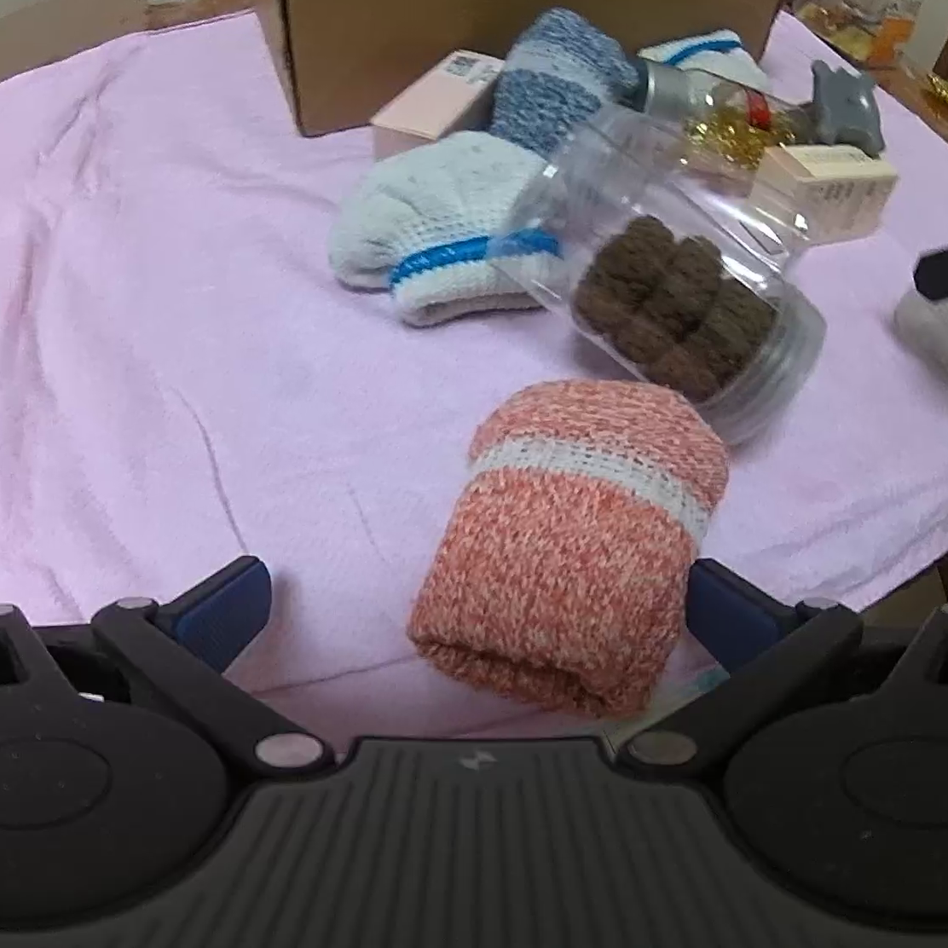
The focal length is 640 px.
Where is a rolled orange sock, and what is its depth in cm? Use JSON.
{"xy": [569, 548], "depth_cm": 13.4}
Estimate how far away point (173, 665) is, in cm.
7.4
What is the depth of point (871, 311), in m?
0.24
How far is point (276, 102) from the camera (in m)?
0.30
